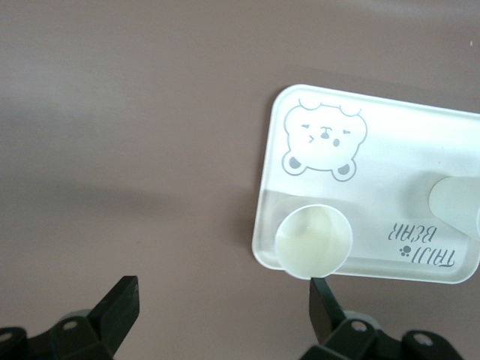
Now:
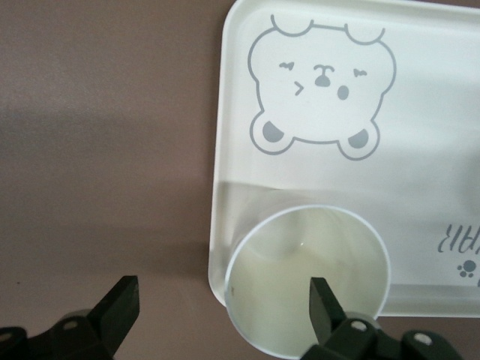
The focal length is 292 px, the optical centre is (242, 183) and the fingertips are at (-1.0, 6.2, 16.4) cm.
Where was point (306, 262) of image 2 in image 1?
[310, 238]
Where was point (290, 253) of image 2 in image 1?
[301, 233]
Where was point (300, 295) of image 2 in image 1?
[304, 259]
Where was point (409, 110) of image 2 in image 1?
[374, 154]
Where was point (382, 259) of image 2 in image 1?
[349, 239]
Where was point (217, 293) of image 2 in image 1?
[256, 255]
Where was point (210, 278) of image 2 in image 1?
[253, 246]
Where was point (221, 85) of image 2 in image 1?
[268, 136]
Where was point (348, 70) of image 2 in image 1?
[340, 130]
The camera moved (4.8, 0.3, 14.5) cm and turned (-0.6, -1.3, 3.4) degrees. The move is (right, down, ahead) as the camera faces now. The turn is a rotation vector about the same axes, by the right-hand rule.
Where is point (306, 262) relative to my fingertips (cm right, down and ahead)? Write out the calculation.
In image 1: (310, 238)
Lens distortion: small
With the camera's turn undone = (310, 238) rotated by (0.6, 1.3, -3.4) degrees = (320, 231)
Disparity in y = 231 − 262 = -31 px
Pixels from centre = 231 − 183 = 48 px
Depth = (focal length × move down − pixels from centre × move ahead) / disparity = (292 × 0.3 − 48 × 14.5) / (-31) = (87.6 − 696) / (-31) = -608.4 / (-31) = 19.6 cm
Right of the camera = (x − centre x) × depth / focal length = (306 − 242) × 19.6 / 292 = 4.3 cm
Down from the camera = (y − centre y) × depth / focal length = (262 − 183) × 19.6 / 292 = 5.3 cm
Offset = (right, down, depth) − fingertips = (4.3, 5.3, 19.6) − (-1.0, 6.2, 16.4) = (5.3, -0.9, 3.2) cm
Between the fingers? no
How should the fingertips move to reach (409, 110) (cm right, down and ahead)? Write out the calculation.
In image 1: (374, 154)
Lens distortion: small
With the camera's turn undone = (374, 154) rotated by (0.6, 1.3, -3.4) degrees = (380, 143)
Disparity in y = 143 − 110 = 33 px
Pixels from centre = 143 − 183 = -40 px
Depth = (focal length × move down − pixels from centre × move ahead) / disparity = (292 × 0.3 − (-40) × 14.5) / 33 = (87.6 − (-580)) / 33 = 667.6 / 33 = 20.2 cm
Right of the camera ≈ 11.7 cm
Down from the camera ≈ -5.1 cm
Offset = (right, down, depth) − fingertips = (11.7, -5.1, 20.2) − (-1.0, 6.2, 16.4) = (12.7, -11.3, 3.8) cm
Between the fingers? no
